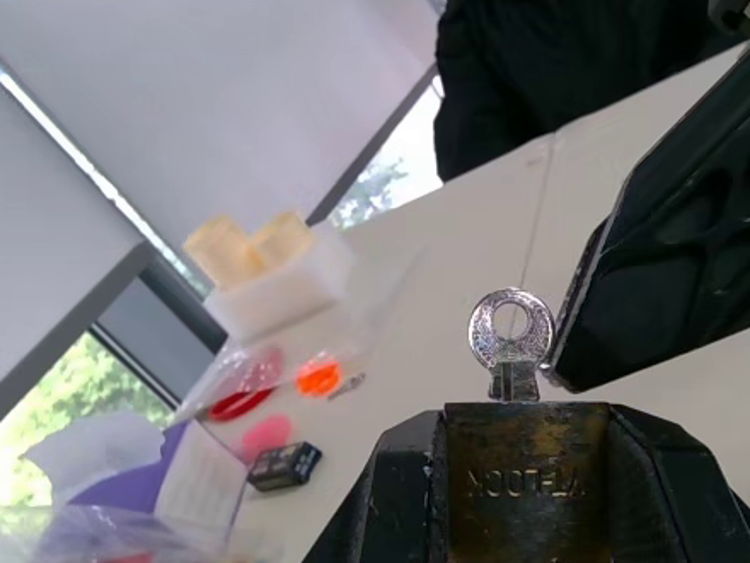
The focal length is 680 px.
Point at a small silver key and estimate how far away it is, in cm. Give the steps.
Position in the image: (512, 359)
Edges: (471, 345), (551, 345)
Apparent span = 551 - 471 = 80 px
Real span ≈ 1.4 cm
Distance = focal length · real span / apparent span = 680 · 1.4 / 80 = 11.9 cm
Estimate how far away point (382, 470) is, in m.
0.076
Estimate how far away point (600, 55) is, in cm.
83.5
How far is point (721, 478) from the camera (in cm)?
7.2
